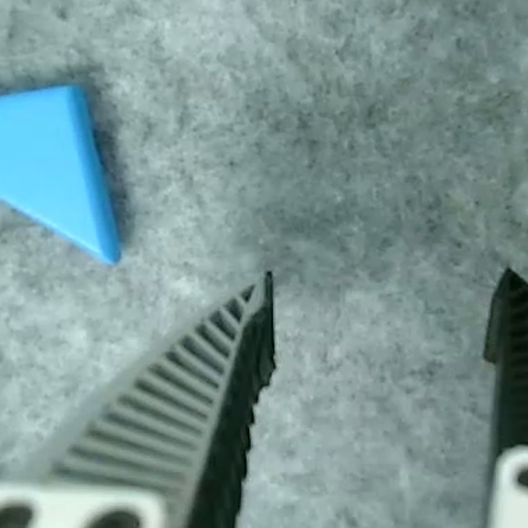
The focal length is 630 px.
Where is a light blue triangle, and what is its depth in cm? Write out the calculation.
Pixel: (32, 159)
Endpoints: (3, 200), (71, 85)
Size in the image = sqrt((71 - 3)**2 + (200 - 85)**2) = 134 px
Actual size ~ 2.4 cm
Distance = focal length * actual size / size in the image = 630 * 2.4 / 134 = 11.3 cm
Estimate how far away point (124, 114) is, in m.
0.116
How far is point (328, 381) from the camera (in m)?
0.129
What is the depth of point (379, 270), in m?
0.124
